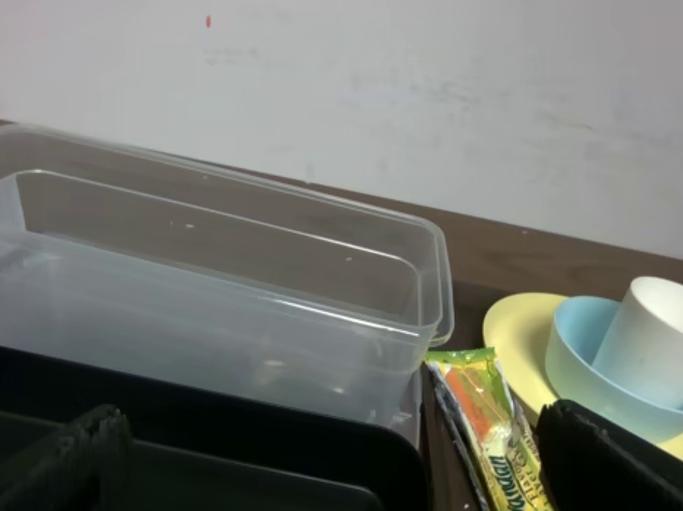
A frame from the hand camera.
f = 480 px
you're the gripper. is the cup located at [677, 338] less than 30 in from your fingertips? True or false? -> True.
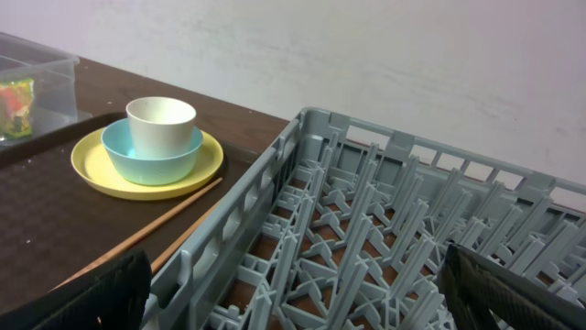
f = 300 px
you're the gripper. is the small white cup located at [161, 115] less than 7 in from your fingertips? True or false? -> False.
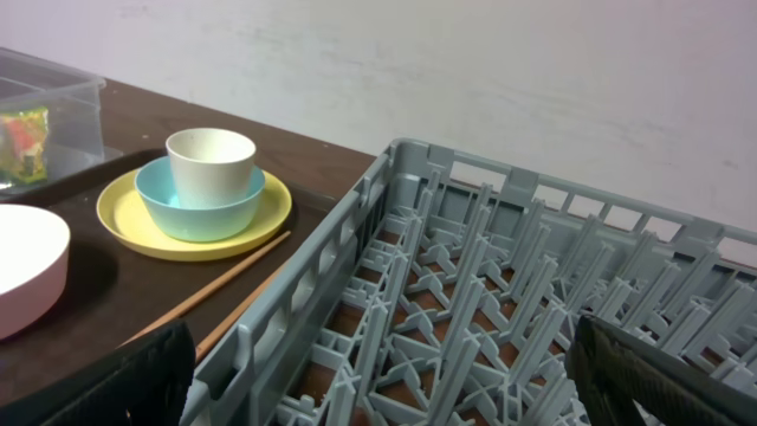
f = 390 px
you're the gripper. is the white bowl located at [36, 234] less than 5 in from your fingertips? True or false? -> False.
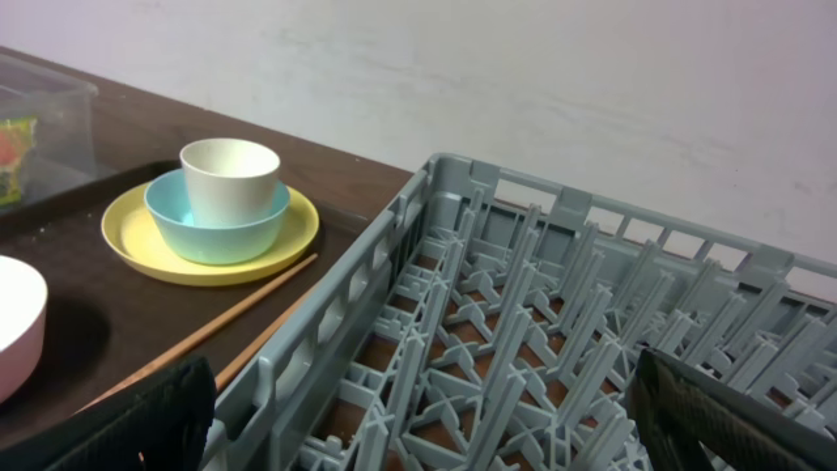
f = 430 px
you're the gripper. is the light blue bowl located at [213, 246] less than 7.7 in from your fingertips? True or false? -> False.
